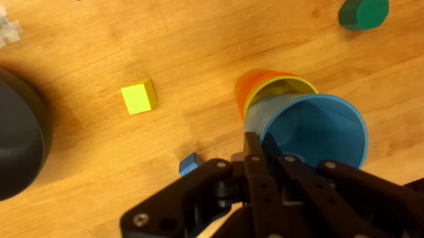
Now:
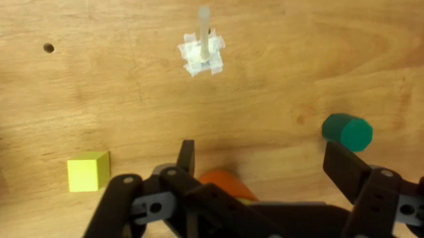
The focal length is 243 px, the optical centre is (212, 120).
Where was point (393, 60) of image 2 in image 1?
out of view
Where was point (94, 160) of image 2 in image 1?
[142, 84]
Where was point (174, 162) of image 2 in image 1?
[206, 78]
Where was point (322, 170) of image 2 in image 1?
[344, 58]
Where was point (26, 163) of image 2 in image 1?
[89, 102]
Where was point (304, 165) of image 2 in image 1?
[326, 58]
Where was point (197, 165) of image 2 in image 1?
[227, 77]
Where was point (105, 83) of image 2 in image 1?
[132, 17]
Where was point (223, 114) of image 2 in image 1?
[241, 24]
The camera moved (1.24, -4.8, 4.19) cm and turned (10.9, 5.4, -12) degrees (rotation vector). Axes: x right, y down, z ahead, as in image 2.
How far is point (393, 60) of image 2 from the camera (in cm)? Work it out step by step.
Same point in image 1: out of view, so can't triangulate
Estimated depth ≈ 29.7 cm
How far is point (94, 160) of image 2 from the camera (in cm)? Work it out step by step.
Same point in image 1: (142, 84)
Lens distortion: small
Corrected for the turn = (142, 84) rotated by (-10.9, -5.4, 12) degrees = (122, 113)
Parallax in y = 113 - 160 = -47 px
Pixels from centre = 113 - 120 = -7 px
Depth = (focal length × move down - pixels from centre × move ahead) / parallax = (243 × (-4.8) - (-7) × 4.19) / (-47) = (-1166.4 - (-29.33)) / (-47) = -1137.07 / (-47) = 24.2 cm
